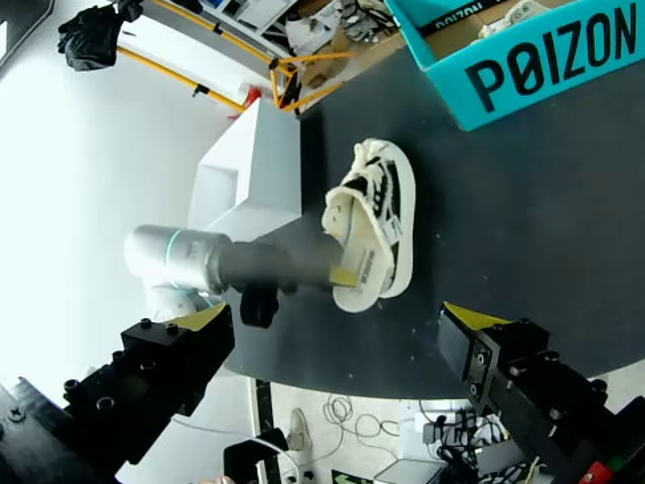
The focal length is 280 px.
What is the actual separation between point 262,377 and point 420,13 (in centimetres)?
88.6

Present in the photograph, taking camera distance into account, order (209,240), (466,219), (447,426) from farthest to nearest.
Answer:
(447,426)
(209,240)
(466,219)

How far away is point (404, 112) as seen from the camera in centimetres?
46.9

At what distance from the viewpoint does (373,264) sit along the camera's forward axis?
0.371m

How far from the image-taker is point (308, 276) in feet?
1.237

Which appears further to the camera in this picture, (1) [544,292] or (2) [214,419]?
(2) [214,419]

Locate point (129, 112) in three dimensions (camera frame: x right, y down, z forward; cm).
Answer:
(-135.5, -84.3, 144.2)

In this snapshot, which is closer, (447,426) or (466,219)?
(466,219)

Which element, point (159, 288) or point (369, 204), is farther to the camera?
point (159, 288)

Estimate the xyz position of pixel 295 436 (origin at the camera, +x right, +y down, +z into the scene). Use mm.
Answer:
(-195, 1297, 1523)

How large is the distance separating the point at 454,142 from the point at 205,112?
6.808ft

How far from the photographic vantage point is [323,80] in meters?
1.948

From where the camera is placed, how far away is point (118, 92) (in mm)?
1372

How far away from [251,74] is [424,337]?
91.94 inches

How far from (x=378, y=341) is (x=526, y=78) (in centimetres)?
44.7

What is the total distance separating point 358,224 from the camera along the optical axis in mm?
387

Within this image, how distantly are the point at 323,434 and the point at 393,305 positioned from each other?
1.432 metres

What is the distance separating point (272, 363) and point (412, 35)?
2.344ft

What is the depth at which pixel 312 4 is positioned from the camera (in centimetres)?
172.1

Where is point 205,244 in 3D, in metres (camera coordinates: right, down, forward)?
(-0.170, 0.007, 0.383)

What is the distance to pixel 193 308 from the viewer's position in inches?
15.92

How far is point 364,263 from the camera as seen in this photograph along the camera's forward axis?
1.235 feet

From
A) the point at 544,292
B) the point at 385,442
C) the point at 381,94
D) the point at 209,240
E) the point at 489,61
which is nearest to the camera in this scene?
the point at 489,61
